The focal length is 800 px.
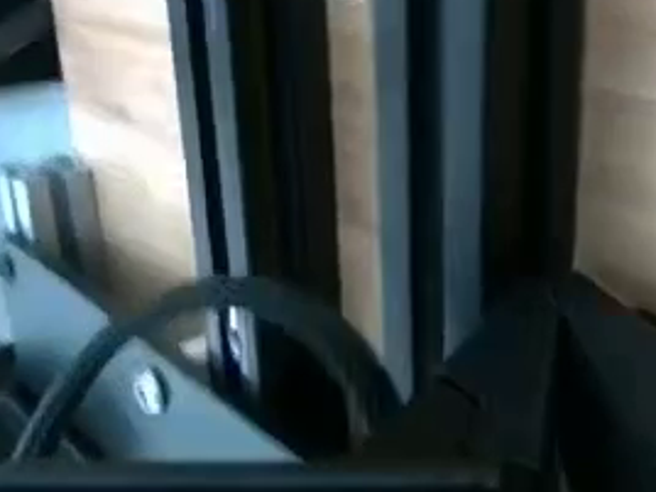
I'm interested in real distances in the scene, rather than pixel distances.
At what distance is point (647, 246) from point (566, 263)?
1.3 cm

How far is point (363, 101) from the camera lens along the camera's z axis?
128mm

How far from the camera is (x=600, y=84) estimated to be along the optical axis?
93 mm

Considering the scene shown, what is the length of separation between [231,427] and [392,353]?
0.145 ft

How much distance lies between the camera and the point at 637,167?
9.1cm

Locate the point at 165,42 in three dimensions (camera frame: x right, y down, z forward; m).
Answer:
(-0.032, -0.041, 0.165)

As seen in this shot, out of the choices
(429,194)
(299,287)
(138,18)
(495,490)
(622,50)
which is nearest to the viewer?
(495,490)

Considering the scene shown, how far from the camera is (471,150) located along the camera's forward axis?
0.101m

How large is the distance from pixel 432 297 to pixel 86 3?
11.3 cm

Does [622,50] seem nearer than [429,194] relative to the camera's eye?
Yes

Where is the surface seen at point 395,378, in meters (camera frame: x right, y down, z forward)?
(0.011, 0.021, 0.129)

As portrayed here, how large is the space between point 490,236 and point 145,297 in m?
0.122

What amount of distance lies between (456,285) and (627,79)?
3.7cm

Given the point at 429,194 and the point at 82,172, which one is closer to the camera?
the point at 429,194

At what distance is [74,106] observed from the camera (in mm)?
208

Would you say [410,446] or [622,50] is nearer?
[410,446]

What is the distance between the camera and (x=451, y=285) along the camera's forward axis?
111mm

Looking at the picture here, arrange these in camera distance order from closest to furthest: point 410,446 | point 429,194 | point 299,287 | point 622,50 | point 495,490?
1. point 495,490
2. point 410,446
3. point 622,50
4. point 429,194
5. point 299,287

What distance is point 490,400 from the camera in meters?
0.070

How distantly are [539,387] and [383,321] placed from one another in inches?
2.24

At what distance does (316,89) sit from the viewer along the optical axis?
135 mm

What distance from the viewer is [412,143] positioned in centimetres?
11.2

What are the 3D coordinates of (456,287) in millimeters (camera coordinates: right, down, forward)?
(18, 6, 111)
